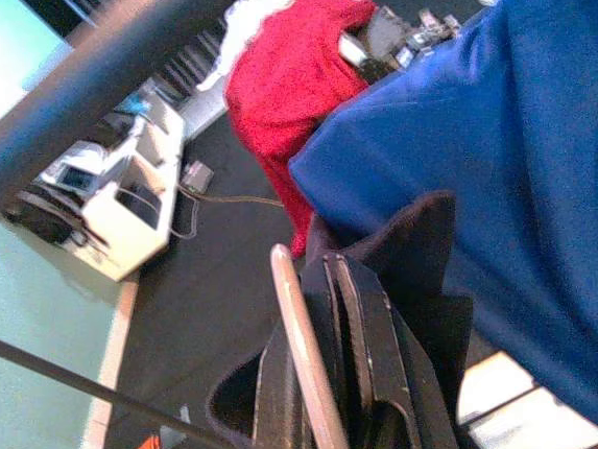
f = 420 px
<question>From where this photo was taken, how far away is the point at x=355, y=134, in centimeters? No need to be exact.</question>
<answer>19 cm</answer>
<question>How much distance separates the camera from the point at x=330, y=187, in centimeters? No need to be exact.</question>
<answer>23 cm</answer>
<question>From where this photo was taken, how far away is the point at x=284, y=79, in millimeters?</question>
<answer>1214 mm</answer>
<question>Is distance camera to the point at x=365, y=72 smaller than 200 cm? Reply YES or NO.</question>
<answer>YES</answer>
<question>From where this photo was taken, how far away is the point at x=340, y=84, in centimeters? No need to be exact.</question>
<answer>112 cm</answer>
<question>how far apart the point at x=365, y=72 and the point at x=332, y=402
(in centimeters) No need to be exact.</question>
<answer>106 cm</answer>
